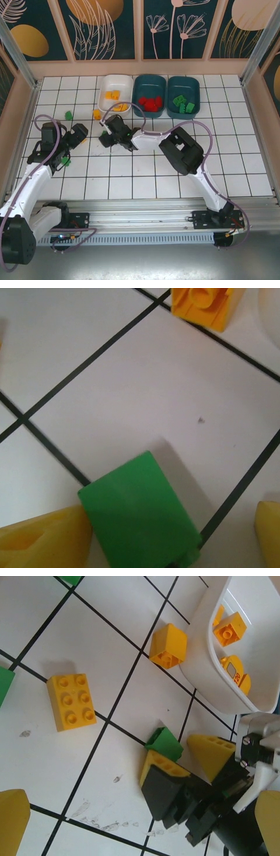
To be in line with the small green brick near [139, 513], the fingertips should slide 1.2 cm to the left.
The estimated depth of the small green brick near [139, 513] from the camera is 8.2 cm.
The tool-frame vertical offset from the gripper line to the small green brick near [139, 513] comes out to 0.9 cm up.
